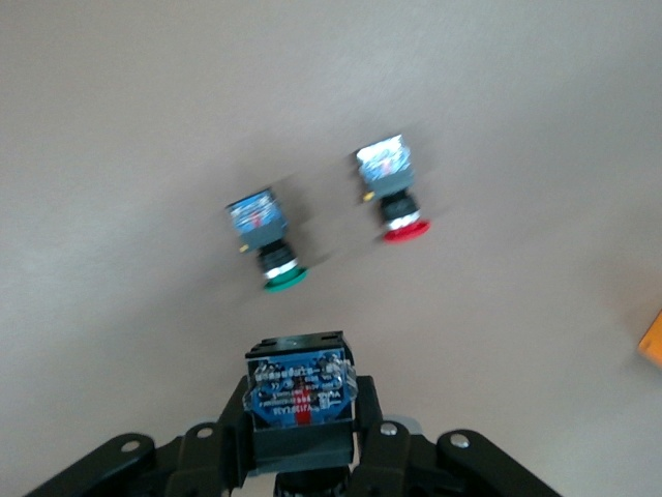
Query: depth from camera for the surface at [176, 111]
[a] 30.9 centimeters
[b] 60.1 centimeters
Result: [a]
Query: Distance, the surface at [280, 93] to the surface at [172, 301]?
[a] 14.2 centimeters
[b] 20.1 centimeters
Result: [b]
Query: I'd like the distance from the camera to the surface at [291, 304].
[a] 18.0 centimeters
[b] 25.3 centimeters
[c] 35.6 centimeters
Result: [c]
